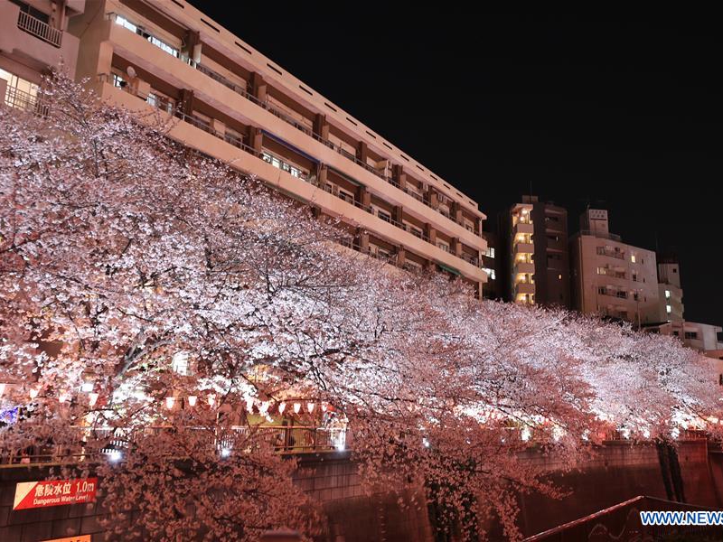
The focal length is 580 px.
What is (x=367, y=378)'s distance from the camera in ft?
51.8

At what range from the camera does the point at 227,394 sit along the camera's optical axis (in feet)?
45.3

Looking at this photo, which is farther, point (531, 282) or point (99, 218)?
point (531, 282)

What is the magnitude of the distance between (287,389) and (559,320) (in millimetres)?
27225

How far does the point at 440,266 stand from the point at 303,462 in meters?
31.6

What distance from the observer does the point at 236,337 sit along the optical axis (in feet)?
45.5

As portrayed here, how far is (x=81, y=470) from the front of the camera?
11.9 m

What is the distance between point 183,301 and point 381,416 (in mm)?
5487

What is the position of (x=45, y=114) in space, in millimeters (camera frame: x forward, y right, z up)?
(20769, -11088, 5509)

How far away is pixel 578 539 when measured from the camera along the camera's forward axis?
9.20 metres

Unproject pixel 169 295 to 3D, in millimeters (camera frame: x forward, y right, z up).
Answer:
(13419, -4377, -567)

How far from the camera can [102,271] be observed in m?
12.7

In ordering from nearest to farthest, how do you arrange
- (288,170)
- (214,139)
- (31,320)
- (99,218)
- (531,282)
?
(99,218) → (31,320) → (214,139) → (288,170) → (531,282)

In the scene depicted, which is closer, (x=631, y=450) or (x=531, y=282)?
(x=631, y=450)

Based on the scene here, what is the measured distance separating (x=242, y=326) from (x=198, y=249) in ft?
6.99

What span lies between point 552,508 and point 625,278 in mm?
49257

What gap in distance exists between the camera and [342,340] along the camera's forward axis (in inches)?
612

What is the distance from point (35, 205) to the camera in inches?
474

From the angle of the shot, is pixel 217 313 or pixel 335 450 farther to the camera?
pixel 335 450

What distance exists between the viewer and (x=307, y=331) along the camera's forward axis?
14703mm

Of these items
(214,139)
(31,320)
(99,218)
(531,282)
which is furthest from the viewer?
(531,282)

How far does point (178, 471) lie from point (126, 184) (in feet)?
22.4

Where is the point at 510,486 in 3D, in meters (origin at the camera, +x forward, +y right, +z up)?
(23.84, 6.12, -8.87)
